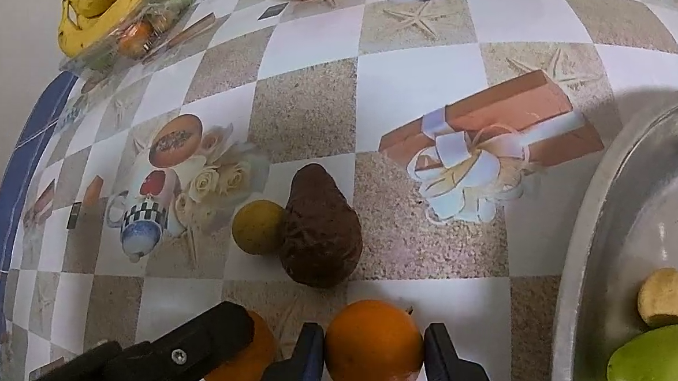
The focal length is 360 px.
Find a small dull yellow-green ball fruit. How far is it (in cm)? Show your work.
Pixel: (258, 227)
Edge pixels: (254, 254), (260, 199)
Size in the image = √((260 − 254)² + (254 − 199)²) = 55 px
Real size ≈ 2.4 cm
Distance from the camera = focal length × real size / size in the image = 360 × 2.4 / 55 = 15.7 cm
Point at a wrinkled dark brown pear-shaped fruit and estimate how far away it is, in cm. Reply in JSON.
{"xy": [320, 236], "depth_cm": 12.6}
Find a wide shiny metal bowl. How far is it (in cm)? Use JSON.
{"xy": [592, 216], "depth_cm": 9.8}
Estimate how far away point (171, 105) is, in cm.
21.9
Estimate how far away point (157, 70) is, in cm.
25.0
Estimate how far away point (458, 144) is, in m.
0.150
